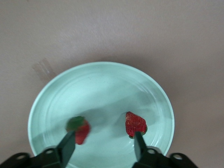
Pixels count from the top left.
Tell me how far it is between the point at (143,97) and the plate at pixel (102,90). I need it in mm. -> Somewhere around 60 millimeters.
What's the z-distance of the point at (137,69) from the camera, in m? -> About 0.172 meters.
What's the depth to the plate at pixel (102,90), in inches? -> I'd say 7.6 inches.
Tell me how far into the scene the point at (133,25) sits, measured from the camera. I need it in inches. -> About 7.1 inches from the camera.
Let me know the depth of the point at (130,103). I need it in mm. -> 199 millimeters or so.
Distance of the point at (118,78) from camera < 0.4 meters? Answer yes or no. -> yes
